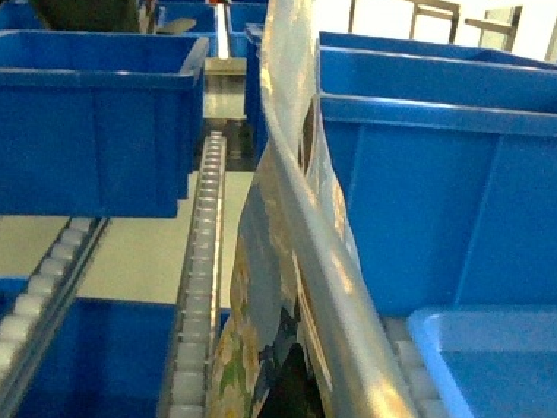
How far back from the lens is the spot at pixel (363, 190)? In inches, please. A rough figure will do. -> Roughly 15in
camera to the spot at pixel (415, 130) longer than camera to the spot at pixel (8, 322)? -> No
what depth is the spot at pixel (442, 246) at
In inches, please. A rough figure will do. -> Roughly 16in
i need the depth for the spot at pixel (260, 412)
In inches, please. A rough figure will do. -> Roughly 3in
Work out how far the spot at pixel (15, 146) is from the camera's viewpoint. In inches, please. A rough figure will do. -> Roughly 24in
